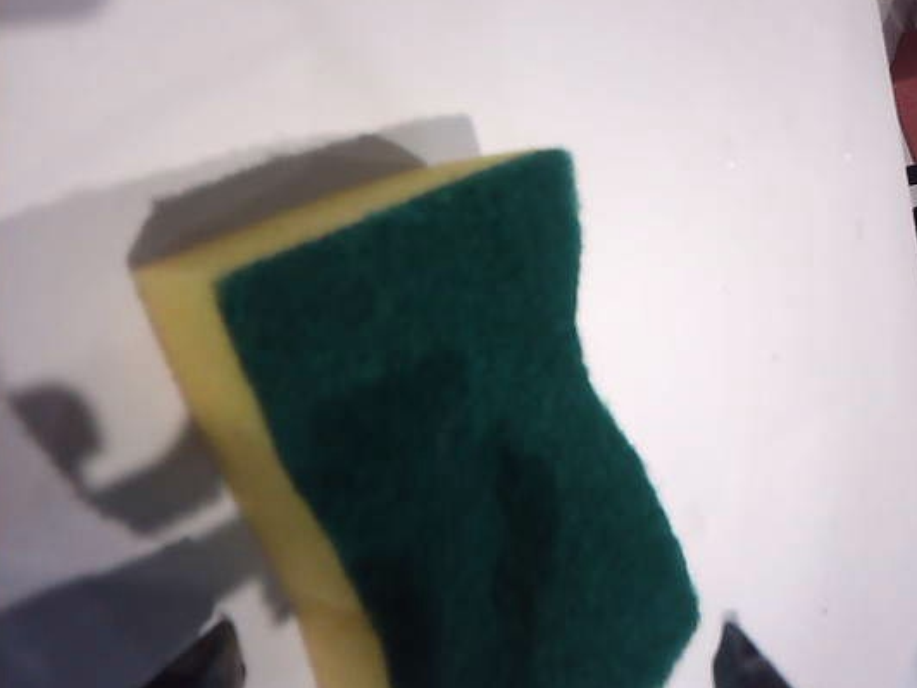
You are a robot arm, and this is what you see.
> What is the Euclidean distance from the gripper fingertips to the sponge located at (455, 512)?
2.5 centimetres.
